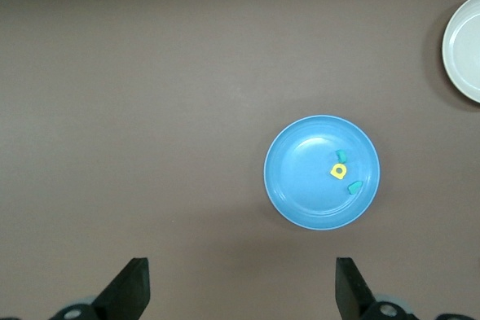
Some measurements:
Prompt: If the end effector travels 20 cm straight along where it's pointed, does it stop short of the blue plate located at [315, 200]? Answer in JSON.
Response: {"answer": true}

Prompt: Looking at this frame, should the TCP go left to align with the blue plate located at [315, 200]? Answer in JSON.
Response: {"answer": false}

